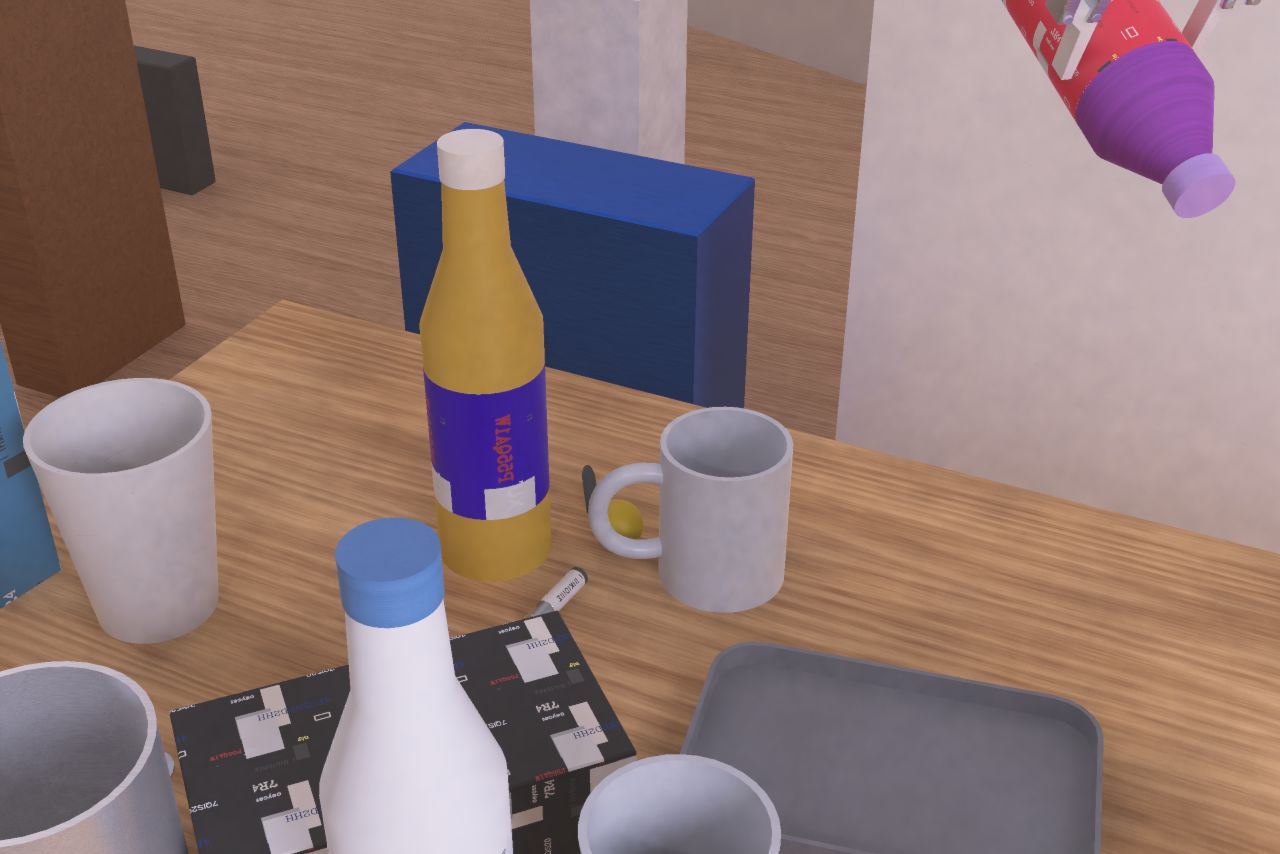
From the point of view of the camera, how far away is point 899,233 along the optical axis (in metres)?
2.054

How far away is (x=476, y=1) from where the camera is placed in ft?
15.086

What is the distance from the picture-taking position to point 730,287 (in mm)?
2088

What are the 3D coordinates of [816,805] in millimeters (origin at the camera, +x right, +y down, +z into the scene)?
(76, 164, 653)

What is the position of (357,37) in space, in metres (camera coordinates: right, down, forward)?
(-0.809, -1.116, 4.322)

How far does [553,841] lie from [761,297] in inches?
97.32

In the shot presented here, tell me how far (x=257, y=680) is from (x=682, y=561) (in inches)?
8.43

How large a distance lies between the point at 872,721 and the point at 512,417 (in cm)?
22.3

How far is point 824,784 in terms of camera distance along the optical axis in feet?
2.175

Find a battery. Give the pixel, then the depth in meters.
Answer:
[560,593], 0.761 meters

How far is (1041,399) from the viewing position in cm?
208.7

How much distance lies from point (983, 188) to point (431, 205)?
74.7cm

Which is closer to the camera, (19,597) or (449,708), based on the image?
(449,708)

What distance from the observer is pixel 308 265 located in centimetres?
313.8

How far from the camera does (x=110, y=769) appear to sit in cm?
59.5

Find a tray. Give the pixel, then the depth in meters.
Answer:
(901, 755), 0.678 meters

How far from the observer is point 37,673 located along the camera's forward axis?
567 millimetres

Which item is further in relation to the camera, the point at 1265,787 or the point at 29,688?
the point at 1265,787

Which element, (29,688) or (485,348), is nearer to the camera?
(29,688)
